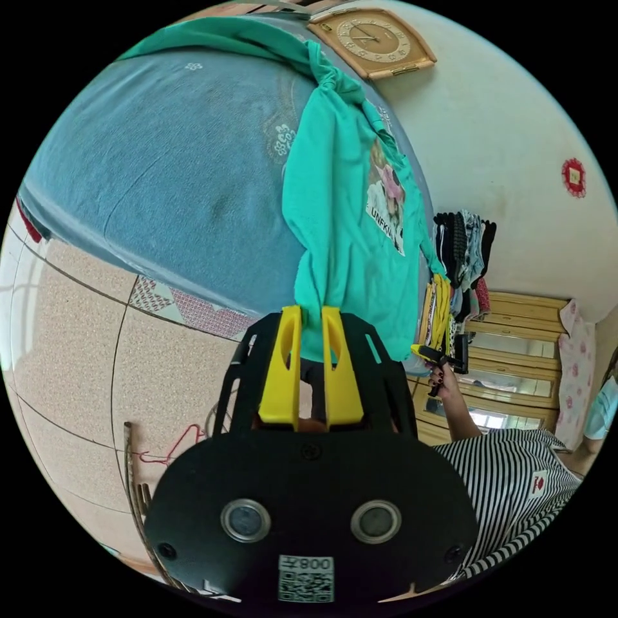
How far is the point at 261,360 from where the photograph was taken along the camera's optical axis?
8.2cm

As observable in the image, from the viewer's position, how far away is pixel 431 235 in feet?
2.541

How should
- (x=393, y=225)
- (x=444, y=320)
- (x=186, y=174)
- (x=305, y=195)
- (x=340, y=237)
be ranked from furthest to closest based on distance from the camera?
(x=444, y=320)
(x=393, y=225)
(x=340, y=237)
(x=305, y=195)
(x=186, y=174)

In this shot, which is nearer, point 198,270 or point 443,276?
point 198,270

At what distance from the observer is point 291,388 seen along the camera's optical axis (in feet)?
0.233

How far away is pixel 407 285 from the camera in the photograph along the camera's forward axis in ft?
1.376

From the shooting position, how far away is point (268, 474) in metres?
0.040

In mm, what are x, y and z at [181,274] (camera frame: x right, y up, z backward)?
(-98, 31, -113)

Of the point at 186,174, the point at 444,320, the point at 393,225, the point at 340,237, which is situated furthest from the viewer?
the point at 444,320

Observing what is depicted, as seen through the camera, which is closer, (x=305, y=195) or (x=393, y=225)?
(x=305, y=195)

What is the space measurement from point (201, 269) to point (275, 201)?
0.096 meters

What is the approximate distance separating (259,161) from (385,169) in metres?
0.347

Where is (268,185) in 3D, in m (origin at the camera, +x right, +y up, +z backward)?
(-0.042, 0.125, -0.146)

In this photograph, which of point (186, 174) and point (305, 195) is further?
point (305, 195)

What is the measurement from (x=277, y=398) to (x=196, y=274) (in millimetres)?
114

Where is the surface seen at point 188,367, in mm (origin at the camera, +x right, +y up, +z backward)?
(-453, -194, -560)

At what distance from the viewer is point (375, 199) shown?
280mm

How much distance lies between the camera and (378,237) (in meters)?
0.291

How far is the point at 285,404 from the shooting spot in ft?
0.214

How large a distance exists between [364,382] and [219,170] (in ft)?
0.592

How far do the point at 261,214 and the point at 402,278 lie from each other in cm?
34.9

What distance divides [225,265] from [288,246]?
6.8cm

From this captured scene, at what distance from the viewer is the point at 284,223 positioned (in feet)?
0.552
